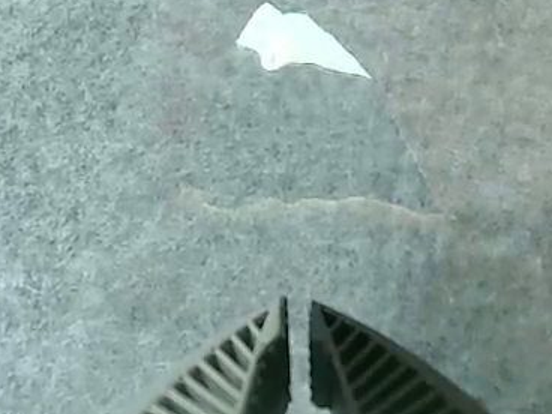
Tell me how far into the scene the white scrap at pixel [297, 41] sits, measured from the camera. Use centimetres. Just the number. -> 19.3
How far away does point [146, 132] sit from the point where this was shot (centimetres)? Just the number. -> 20.4
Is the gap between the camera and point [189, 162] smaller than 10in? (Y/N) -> Y.
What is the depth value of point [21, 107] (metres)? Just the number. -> 0.223
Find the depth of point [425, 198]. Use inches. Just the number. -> 6.6
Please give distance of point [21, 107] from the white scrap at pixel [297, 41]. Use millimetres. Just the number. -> 92
